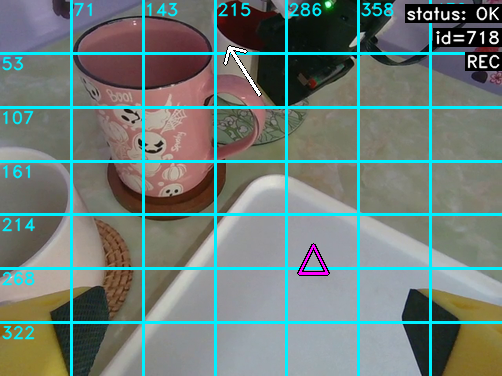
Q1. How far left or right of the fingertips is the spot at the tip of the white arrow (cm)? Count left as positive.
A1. 2.7

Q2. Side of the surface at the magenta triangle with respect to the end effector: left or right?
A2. right

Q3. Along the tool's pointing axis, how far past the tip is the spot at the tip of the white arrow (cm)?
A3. 25.8

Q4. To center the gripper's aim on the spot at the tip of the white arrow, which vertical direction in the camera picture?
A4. up

